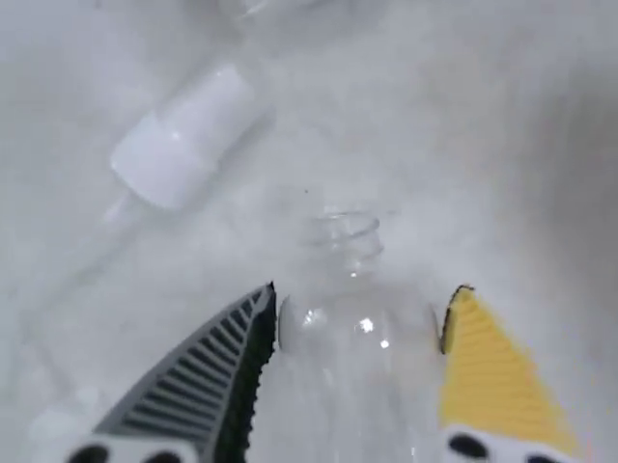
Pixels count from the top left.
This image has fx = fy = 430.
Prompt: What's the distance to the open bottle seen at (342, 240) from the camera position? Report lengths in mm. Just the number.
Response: 136

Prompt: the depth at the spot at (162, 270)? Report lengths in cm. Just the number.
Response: 14.8

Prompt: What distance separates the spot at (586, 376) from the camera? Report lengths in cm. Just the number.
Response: 13.8

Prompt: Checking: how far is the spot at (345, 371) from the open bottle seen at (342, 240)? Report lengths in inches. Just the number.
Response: 1.6

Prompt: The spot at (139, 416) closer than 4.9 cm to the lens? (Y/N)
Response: N.

